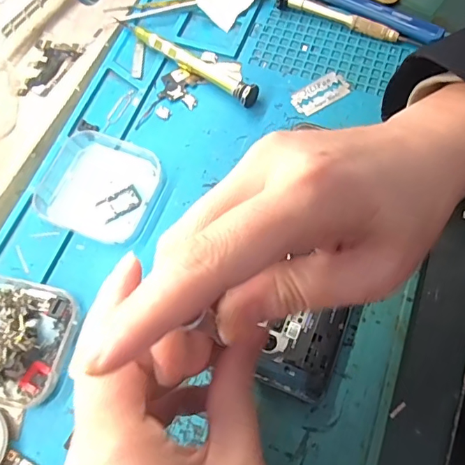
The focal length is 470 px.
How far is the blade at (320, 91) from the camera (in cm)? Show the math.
Opposite edges: (294, 109), (345, 79)
Real size across the line of sight ~ 4.1 cm
Size in the image = sqrt((345 - 294)**2 + (109 - 79)**2) = 59 px
Depth = focal length * real size / size in the image = 470 * 4.1 / 59 = 32.7 cm
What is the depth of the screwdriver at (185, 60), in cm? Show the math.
Opposite edges: (129, 28), (257, 95)
Real size across the line of sight ~ 10.2 cm
Size in the image = sqrt((257 - 129)**2 + (95 - 28)**2) = 144 px
Depth = focal length * real size / size in the image = 470 * 10.2 / 144 = 33.3 cm
